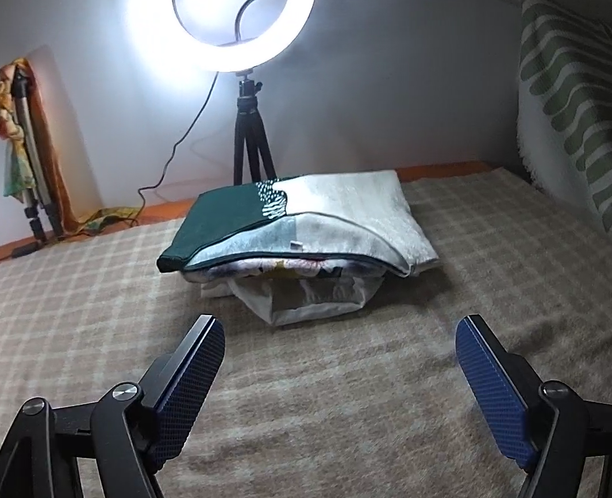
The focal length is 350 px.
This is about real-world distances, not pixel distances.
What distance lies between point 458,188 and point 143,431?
1.951ft

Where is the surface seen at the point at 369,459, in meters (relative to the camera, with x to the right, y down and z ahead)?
(0.042, 0.153, 0.219)

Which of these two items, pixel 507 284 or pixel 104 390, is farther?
pixel 507 284

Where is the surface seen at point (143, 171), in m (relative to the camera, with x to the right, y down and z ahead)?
(-0.293, -0.133, 0.571)

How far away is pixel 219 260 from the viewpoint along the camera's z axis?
0.346 m

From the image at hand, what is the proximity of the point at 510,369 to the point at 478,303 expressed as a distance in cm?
28.8

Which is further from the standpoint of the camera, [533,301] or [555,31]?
[555,31]

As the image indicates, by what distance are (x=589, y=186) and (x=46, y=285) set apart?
886 mm

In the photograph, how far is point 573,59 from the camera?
0.434m

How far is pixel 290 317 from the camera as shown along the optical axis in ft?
1.115

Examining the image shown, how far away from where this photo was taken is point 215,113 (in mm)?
537

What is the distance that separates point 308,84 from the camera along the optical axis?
0.549 m

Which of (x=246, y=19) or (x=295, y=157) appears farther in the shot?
(x=295, y=157)

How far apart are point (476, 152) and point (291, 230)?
513mm

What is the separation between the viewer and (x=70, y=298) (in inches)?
15.59

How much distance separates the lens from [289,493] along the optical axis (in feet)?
0.668

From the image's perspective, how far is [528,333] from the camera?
0.279m

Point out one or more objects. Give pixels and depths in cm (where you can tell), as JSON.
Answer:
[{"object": "beige checked blanket", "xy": [347, 417], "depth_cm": 25.2}, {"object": "green-striped cushion", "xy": [606, 112], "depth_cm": 41.3}, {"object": "coloured scarf", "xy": [16, 168]}, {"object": "small tripod", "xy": [247, 129], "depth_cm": 50.8}]
